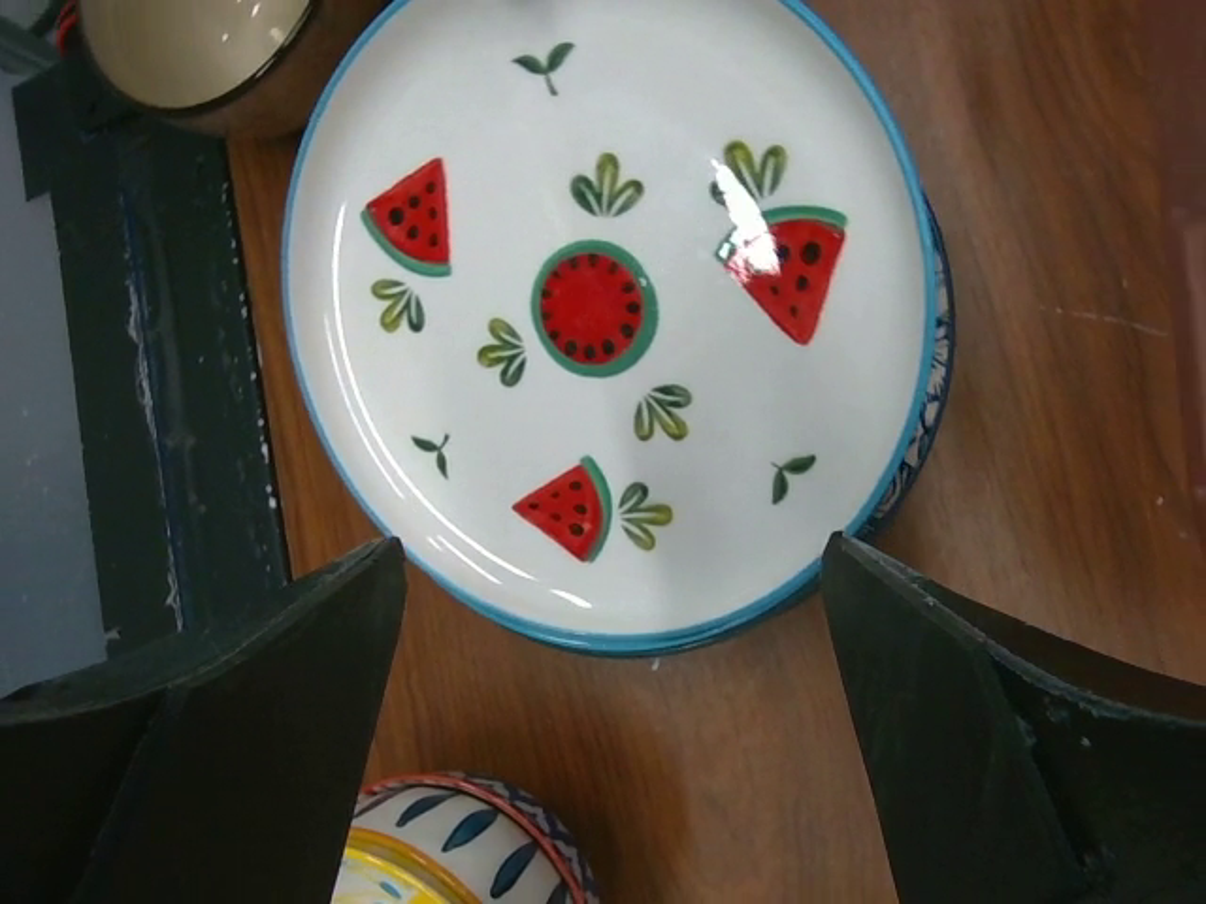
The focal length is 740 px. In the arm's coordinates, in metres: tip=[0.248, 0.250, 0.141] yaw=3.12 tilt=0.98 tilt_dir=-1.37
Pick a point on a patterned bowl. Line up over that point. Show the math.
Patterned bowl: at (445, 837)
Where the gripper would land: (701, 538)
Offset right in the picture: about -0.068 m
Offset up in the picture: about -0.087 m
Picture right, in the arm's axes = (cos(yaw), sin(yaw)) = (cos(3.12), sin(3.12)) = (-1.000, 0.022)
Picture up, in the arm's axes = (-sin(yaw), cos(yaw)) = (-0.022, -1.000)
Move = offset right * picture right + offset up * picture up = -0.068 * (-1.000, 0.022) + (-0.087) * (-0.022, -1.000) = (0.070, 0.086) m
New position = tip + move = (0.248, 0.250) + (0.070, 0.086) = (0.318, 0.336) m
Distance to move = sqrt(0.070^2 + 0.086^2) = 0.111 m
Lined up before the move (within 0.02 m)? 0.111 >= 0.02, so no
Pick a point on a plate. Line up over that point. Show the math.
Plate: at (613, 287)
Where the gripper would land: (701, 538)
Offset right in the picture: about -0.022 m
Offset up in the picture: about 0.077 m
Picture right, in the arm's axes = (cos(yaw), sin(yaw)) = (cos(3.12), sin(3.12)) = (-1.000, 0.022)
Picture up, in the arm's axes = (-sin(yaw), cos(yaw)) = (-0.022, -1.000)
Move = offset right * picture right + offset up * picture up = -0.022 * (-1.000, 0.022) + 0.077 * (-0.022, -1.000) = (0.020, -0.077) m
New position = tip + move = (0.248, 0.250) + (0.020, -0.077) = (0.268, 0.173) m
Distance to move = sqrt(0.020^2 + (-0.077)^2) = 0.080 m
Lined up before the move (within 0.02 m)? 0.080 >= 0.02, so no
